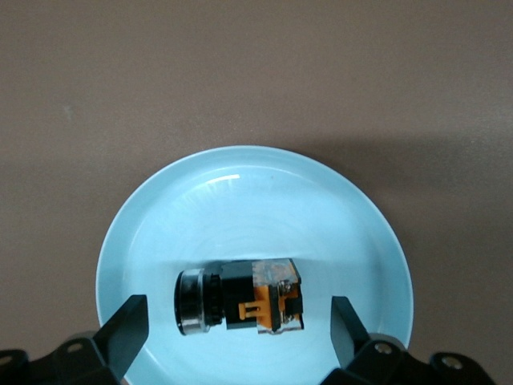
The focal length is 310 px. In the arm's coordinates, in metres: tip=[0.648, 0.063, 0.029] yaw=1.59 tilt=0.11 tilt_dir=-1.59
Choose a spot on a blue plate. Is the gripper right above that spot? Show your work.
Blue plate: pixel (239, 202)
Spot straight below the gripper: (239, 313)
Offset right in the picture ≈ -0.003 m
Offset up in the picture ≈ 0.057 m
Picture right, in the arm's axes = (cos(yaw), sin(yaw)) = (cos(1.59), sin(1.59)) = (-0.019, 1.000)
Picture up, in the arm's axes = (-sin(yaw), cos(yaw)) = (-1.000, -0.019)
Move = offset right * picture right + offset up * picture up = -0.003 * (-0.019, 1.000) + 0.057 * (-1.000, -0.019) = (-0.057, -0.004) m
Target = tip + move = (0.648, 0.063) + (-0.057, -0.004) = (0.591, 0.059) m
Distance to move = sqrt((-0.057)^2 + (-0.004)^2) = 0.057 m
Lined up (within 0.02 m)? 0.057 >= 0.02, so no
